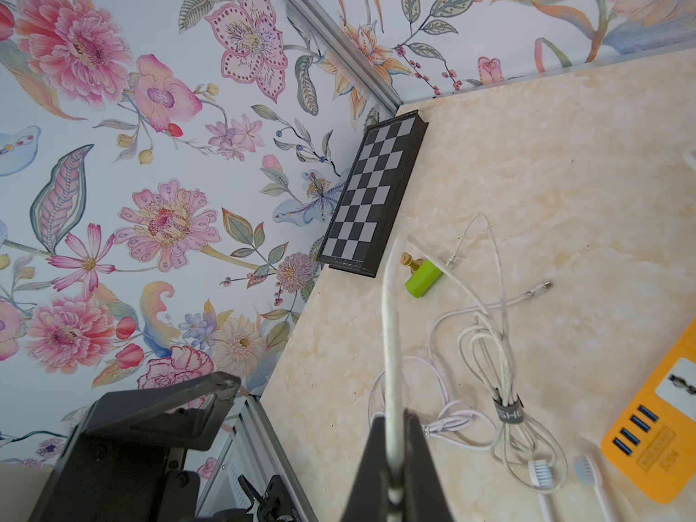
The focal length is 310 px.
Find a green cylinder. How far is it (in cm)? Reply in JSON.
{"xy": [427, 273], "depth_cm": 44.9}
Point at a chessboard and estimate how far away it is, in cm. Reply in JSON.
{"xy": [363, 220], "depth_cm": 58.6}
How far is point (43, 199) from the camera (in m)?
0.446
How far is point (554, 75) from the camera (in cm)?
45.7
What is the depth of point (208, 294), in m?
0.614
